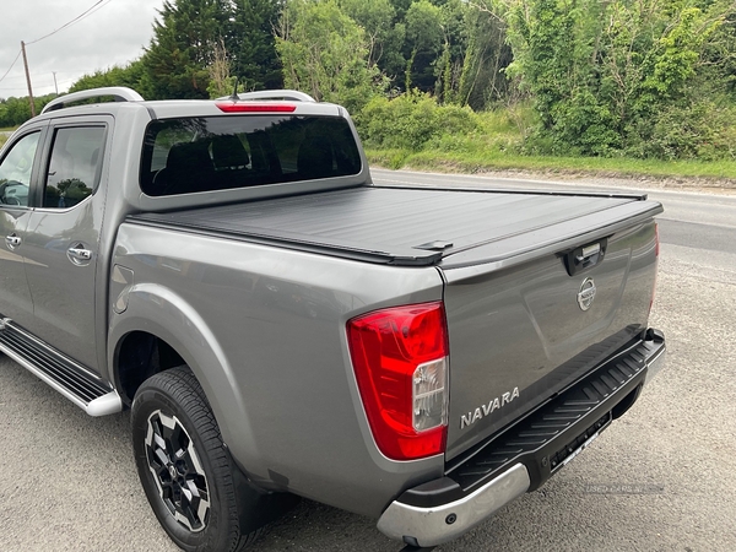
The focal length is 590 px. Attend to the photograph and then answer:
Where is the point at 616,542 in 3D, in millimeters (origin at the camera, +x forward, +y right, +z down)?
(2514, 1052, 1130)

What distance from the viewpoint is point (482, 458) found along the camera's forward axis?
2.00m

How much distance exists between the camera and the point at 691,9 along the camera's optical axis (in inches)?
716

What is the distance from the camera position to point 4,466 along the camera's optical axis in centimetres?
323

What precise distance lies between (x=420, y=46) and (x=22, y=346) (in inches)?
2305

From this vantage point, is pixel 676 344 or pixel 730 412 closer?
pixel 730 412

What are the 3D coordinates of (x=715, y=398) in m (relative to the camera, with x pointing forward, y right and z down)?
(3.74, 2.19, 0.77)

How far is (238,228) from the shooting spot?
2.40 m

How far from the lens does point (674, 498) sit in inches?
110

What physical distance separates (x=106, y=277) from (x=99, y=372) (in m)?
0.59

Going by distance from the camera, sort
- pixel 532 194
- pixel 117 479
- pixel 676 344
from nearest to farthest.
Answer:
1. pixel 117 479
2. pixel 532 194
3. pixel 676 344

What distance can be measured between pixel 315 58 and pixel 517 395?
37068mm

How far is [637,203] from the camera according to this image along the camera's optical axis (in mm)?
2912

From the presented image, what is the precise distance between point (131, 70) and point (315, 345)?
61.0 metres

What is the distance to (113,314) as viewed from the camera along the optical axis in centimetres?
274

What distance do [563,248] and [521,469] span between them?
78cm

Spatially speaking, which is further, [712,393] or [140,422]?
[712,393]

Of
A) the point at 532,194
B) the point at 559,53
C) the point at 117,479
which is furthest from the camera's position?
the point at 559,53

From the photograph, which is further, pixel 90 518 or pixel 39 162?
pixel 39 162

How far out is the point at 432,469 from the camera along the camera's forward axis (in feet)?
6.12

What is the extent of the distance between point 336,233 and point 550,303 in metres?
0.87

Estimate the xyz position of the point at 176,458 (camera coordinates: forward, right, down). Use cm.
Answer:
(246, -79, 75)

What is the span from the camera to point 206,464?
2229 mm
